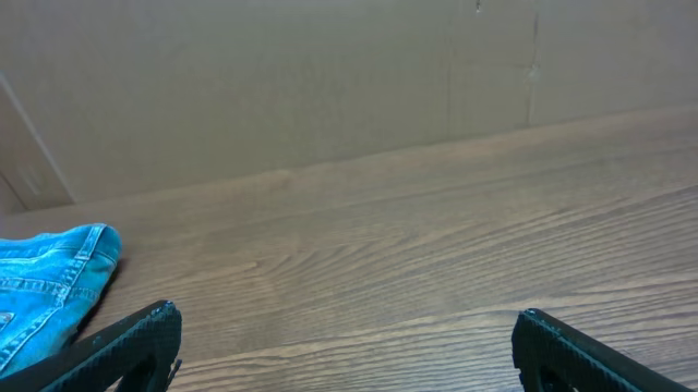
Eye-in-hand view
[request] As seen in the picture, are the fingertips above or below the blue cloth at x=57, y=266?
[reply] Below
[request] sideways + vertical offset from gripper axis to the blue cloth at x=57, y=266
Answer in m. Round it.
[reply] 0.30 meters left; 0.15 meters down
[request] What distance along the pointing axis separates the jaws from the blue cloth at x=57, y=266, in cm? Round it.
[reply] Approx. 22 centimeters
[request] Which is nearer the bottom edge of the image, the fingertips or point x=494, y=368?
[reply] Point x=494, y=368
